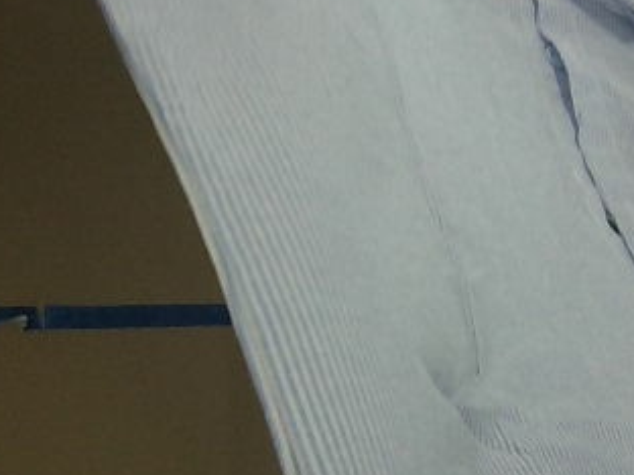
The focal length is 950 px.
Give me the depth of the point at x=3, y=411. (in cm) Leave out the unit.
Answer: 37.3
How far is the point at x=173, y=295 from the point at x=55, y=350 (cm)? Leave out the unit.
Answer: 5.3
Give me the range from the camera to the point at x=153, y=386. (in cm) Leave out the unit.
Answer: 39.4
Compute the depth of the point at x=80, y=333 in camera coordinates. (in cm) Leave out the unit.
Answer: 38.4
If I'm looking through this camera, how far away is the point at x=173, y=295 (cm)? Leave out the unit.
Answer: 39.8
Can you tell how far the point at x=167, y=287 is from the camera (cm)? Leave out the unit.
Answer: 39.7
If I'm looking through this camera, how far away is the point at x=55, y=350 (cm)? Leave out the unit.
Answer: 38.0
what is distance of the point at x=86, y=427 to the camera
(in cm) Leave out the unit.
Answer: 38.4
